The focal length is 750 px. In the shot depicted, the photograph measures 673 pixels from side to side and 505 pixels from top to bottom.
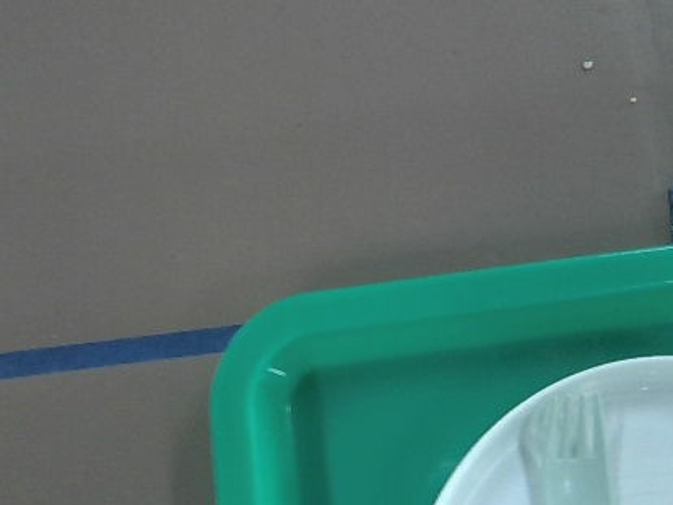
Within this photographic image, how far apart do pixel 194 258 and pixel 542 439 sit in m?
0.145

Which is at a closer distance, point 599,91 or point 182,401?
point 182,401

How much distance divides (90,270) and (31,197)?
3.7cm

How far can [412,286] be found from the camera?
0.255 metres

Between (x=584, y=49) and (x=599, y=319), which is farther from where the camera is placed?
(x=584, y=49)

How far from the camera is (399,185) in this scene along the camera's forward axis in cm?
29.7

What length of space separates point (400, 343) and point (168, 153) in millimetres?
118

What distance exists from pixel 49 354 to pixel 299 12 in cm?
16.6

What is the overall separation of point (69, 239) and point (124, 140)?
0.044 metres

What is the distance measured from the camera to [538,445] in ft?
0.868

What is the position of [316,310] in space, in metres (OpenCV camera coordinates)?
(-0.007, 0.020, 0.254)

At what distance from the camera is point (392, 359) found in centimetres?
28.0

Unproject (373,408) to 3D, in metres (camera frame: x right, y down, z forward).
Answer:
(0.014, 0.058, 0.277)

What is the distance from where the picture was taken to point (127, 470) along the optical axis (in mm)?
275

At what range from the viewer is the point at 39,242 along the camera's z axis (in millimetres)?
292

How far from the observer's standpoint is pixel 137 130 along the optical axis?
0.301m

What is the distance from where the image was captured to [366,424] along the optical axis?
0.276m

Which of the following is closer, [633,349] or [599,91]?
[633,349]

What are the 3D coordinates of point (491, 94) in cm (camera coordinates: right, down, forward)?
(6.2, -6.3, 30.4)

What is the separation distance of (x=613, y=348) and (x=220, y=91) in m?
0.183

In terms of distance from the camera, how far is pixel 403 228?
293mm
